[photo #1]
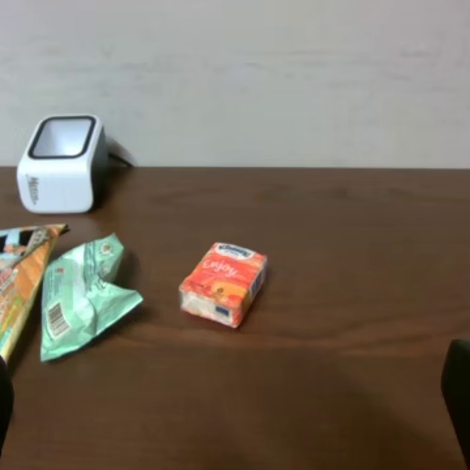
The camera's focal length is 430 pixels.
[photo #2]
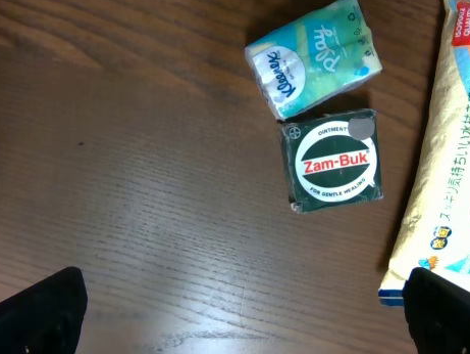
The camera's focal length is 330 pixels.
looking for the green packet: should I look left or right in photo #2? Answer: right
